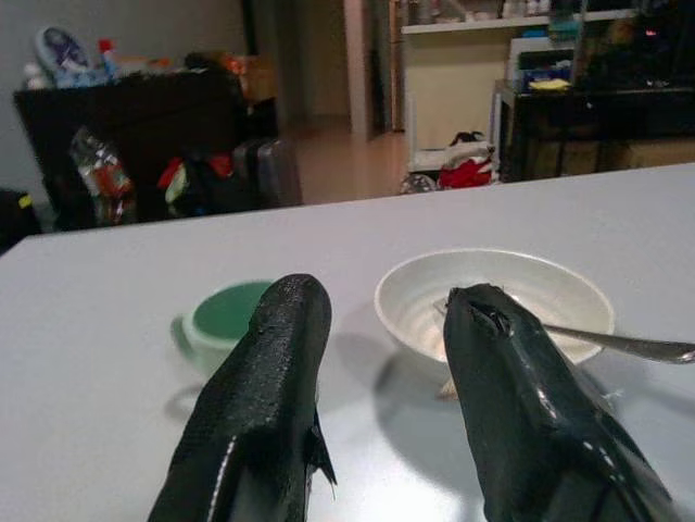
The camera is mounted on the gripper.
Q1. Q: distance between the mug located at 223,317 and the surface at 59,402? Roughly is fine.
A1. About 15 centimetres.

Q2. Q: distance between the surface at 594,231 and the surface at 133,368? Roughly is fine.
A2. About 53 centimetres.

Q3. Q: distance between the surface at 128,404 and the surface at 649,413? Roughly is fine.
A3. About 37 centimetres.

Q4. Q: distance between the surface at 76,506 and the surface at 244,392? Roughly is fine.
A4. About 28 centimetres.

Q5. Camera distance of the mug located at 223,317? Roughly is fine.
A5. About 32 centimetres.

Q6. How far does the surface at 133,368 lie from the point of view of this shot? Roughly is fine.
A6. About 37 centimetres.

